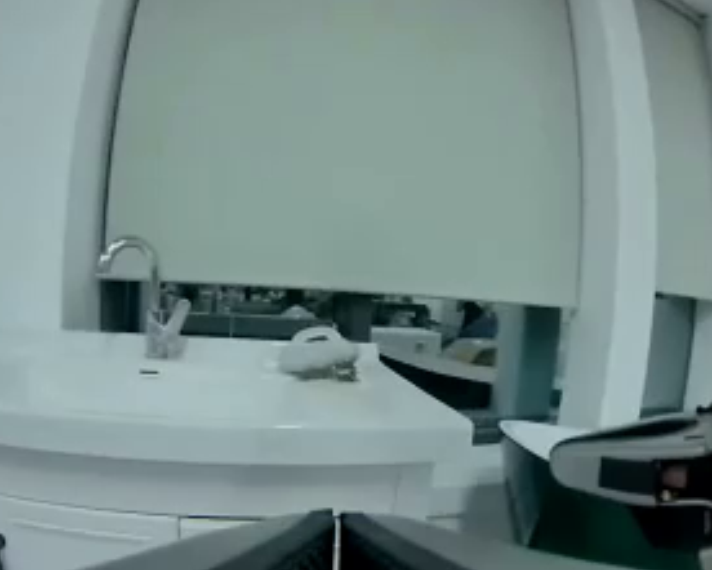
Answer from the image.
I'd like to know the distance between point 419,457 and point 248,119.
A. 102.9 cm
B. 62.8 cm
A.

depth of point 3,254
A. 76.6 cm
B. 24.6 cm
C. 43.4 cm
A.

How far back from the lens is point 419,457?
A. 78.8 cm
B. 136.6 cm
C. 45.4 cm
C.

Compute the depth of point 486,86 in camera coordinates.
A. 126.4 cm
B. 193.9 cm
A.

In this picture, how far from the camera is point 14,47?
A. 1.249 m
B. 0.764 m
B.

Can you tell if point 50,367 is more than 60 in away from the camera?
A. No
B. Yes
A.

